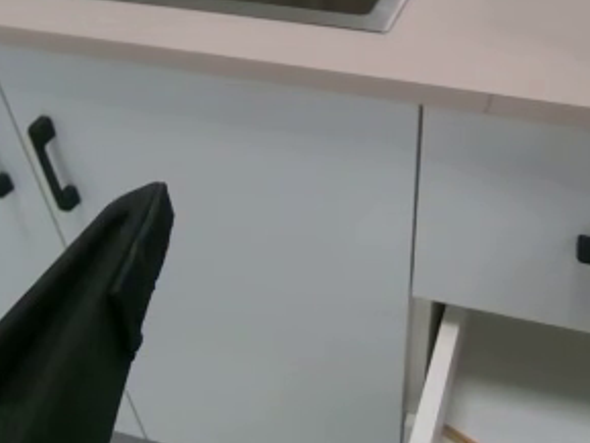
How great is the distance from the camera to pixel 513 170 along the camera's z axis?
50.3cm

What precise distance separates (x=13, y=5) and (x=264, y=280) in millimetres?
331

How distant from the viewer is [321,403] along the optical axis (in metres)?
0.790

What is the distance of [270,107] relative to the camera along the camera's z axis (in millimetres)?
545

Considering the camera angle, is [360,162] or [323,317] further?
[323,317]

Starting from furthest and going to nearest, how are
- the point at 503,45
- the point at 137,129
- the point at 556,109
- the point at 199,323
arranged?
the point at 199,323
the point at 137,129
the point at 503,45
the point at 556,109

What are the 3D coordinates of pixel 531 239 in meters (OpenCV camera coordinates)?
(0.198, 0.015, 0.538)

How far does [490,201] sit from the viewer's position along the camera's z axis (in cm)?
52.9

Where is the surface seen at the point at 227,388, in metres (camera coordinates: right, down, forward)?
(-0.081, 0.208, 0.838)

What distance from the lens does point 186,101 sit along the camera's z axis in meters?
0.573

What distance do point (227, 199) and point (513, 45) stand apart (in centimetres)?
28.6

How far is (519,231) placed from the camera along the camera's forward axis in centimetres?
53.8

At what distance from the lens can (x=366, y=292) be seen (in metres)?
0.646

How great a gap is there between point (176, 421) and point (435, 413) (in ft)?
1.527

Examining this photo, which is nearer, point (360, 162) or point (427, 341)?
point (360, 162)

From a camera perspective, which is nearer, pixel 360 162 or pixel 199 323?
pixel 360 162

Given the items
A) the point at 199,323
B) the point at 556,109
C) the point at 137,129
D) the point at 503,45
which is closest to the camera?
the point at 556,109

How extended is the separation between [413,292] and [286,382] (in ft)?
0.772

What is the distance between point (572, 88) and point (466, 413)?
41.1 cm

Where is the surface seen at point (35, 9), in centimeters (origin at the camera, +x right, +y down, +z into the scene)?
(-21.6, -17.9, 59.8)

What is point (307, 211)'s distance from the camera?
604mm

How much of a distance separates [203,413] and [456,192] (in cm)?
51.8

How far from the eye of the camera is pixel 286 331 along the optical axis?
725 mm
